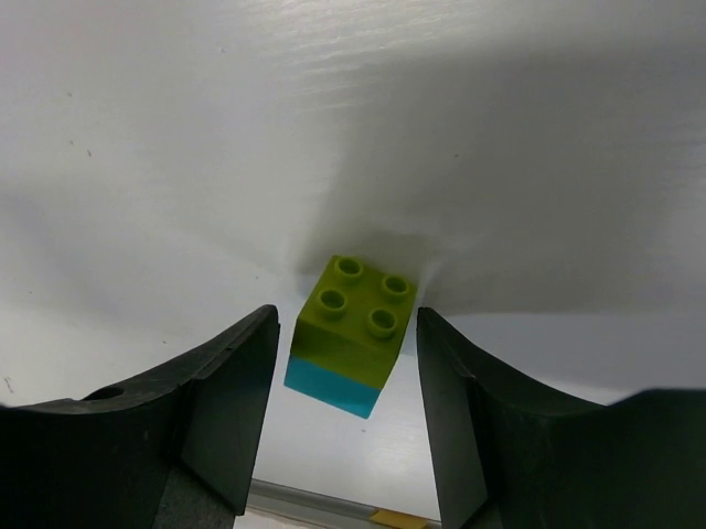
- With the gripper opened to 2 cm, will the lime green brick @ column 353, row 309 fit between the fingers? (yes/no)
- no
- Compute the depth of the cyan brick @ column 329, row 385 in camera coordinates.
- Around 14.1 cm.
